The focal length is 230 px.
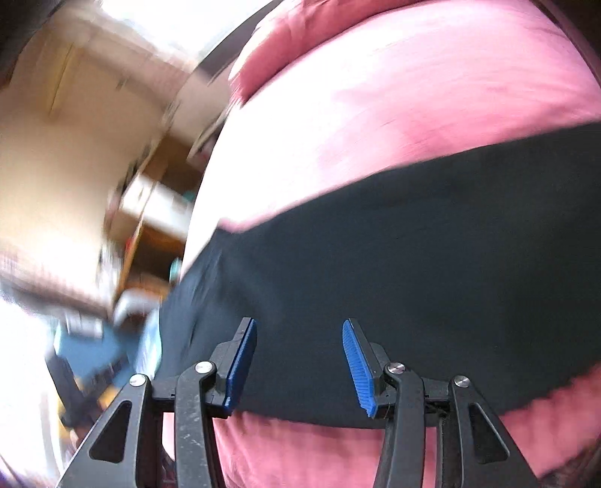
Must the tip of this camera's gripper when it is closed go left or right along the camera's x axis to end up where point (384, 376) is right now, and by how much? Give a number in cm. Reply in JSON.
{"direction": "right", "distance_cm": 3.0}

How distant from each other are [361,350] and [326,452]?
4.60 inches

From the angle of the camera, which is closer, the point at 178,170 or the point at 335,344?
the point at 335,344

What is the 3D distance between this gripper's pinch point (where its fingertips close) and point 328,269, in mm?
70

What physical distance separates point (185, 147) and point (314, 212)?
2.077m

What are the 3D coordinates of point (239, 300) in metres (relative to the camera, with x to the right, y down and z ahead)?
(-0.065, 0.043, 0.248)

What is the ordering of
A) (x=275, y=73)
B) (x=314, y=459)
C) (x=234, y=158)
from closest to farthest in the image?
(x=314, y=459), (x=234, y=158), (x=275, y=73)

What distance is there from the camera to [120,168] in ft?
5.125

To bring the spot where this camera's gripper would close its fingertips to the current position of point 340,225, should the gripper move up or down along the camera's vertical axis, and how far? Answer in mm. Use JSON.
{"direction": "up", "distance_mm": 67}

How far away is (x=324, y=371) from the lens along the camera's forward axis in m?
0.158

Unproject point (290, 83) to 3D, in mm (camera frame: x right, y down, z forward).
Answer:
(-23, -505, 515)

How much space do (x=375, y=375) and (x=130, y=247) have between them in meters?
1.466

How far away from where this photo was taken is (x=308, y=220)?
22.1cm

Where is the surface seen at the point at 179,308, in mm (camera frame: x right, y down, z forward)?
(-216, 86, 372)

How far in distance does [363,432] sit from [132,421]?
0.143m

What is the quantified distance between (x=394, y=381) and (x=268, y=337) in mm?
148

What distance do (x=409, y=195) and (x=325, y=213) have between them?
0.263ft

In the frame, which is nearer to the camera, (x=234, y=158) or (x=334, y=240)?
(x=334, y=240)

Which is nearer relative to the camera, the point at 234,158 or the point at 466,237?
the point at 466,237

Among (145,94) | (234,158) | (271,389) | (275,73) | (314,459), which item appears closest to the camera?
(314,459)

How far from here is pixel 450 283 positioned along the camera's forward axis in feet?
0.386

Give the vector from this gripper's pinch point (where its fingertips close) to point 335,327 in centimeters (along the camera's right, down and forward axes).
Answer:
(2.6, 1.3, 3.8)

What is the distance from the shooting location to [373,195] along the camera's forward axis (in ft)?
0.589

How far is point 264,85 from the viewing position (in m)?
0.782

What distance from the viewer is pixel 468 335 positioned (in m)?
0.100

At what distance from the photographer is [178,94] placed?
1.258 meters

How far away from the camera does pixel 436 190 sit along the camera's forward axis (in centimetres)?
14.1
